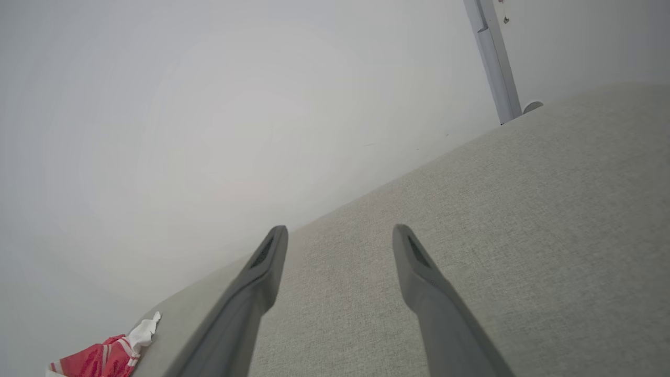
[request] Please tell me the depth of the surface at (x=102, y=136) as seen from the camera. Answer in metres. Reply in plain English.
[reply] Looking through the camera, the surface at (x=102, y=136) is about 0.555 m away.
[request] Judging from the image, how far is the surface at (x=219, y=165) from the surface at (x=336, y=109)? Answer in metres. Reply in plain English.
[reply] The straight-line distance between the surface at (x=219, y=165) and the surface at (x=336, y=109) is 0.289 m.
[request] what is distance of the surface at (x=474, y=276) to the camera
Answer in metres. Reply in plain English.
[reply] The camera is separated from the surface at (x=474, y=276) by 0.218 m.
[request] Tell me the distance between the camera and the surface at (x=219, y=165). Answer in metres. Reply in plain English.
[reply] Looking through the camera, the surface at (x=219, y=165) is about 0.581 m away.
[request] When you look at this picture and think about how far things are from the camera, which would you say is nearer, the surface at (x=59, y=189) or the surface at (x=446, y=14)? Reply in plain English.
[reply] In the depth comparison of the surface at (x=59, y=189) and the surface at (x=446, y=14), the closer one is the surface at (x=446, y=14).
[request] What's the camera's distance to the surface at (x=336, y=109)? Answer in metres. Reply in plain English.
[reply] The surface at (x=336, y=109) is at a depth of 0.517 m.
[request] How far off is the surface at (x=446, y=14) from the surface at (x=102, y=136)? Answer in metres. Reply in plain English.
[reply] The straight-line distance between the surface at (x=102, y=136) and the surface at (x=446, y=14) is 0.733 m.
